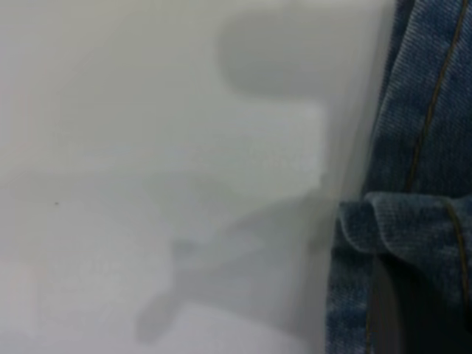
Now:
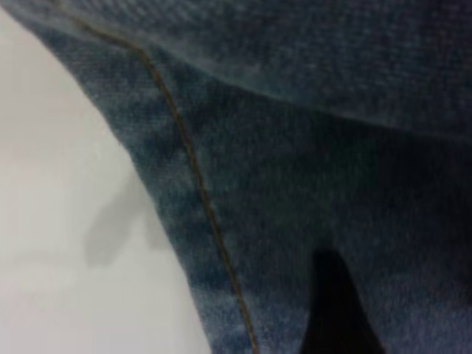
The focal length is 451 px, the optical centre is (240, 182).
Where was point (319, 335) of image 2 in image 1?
on the gripper
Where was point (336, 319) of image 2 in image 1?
on the gripper
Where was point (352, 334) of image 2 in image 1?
on the gripper
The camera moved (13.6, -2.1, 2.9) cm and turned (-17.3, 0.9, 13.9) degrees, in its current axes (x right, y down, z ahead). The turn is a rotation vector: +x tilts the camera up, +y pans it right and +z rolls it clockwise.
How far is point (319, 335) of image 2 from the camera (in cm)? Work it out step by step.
Match in image 1: it moves with the camera, so can't triangulate
Estimated depth ≈ 8.6 cm
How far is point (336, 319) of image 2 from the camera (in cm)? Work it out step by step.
Match in image 1: it moves with the camera, so can't triangulate
Estimated depth ≈ 9.2 cm
